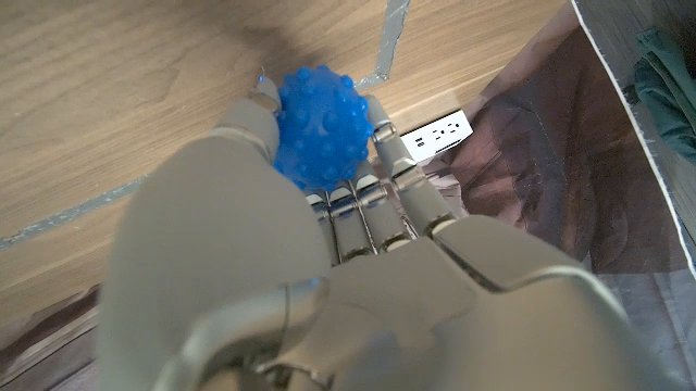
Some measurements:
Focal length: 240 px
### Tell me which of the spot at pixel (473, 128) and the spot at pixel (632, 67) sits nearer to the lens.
The spot at pixel (473, 128).

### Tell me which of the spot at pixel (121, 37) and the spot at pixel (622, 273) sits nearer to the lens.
The spot at pixel (121, 37).

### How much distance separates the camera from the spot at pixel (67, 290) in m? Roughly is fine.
It's roughly 0.42 m from the lens.

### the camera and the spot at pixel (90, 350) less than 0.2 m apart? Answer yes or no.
no

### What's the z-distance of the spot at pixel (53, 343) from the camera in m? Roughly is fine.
0.42 m.

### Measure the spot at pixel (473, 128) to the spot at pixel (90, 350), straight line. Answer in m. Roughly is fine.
Roughly 0.81 m in a straight line.

